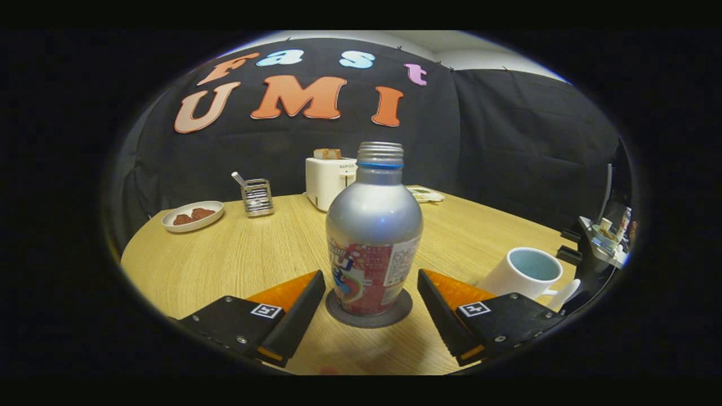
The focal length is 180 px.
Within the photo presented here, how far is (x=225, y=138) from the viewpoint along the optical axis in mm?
457

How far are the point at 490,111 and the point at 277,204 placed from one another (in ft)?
3.289

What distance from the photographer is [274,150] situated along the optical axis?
557mm

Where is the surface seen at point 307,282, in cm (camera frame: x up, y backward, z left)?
(-6.1, -12.3, 4.3)

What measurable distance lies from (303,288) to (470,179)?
37.18 inches

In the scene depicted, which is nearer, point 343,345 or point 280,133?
point 343,345

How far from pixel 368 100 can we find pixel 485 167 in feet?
2.063

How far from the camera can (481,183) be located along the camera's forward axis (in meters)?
0.764

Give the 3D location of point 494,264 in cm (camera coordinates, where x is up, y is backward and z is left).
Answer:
(-10.1, -23.4, -20.9)

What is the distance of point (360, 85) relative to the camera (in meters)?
0.564

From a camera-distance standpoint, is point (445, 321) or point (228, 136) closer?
point (445, 321)

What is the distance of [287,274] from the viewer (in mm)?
214

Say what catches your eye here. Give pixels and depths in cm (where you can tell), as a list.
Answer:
- wooden table (237, 259): 23.0 cm
- white toaster (329, 180): 43.5 cm
- white cup (527, 274)
- silver bottle (373, 231): 9.7 cm
- metal holder (257, 196): 39.2 cm
- white plate (192, 216)

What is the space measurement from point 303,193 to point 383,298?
599mm

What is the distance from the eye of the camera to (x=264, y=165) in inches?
22.27

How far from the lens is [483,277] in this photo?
0.679 ft

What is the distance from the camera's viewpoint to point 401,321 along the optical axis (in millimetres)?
148

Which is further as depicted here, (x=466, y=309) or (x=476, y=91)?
(x=476, y=91)
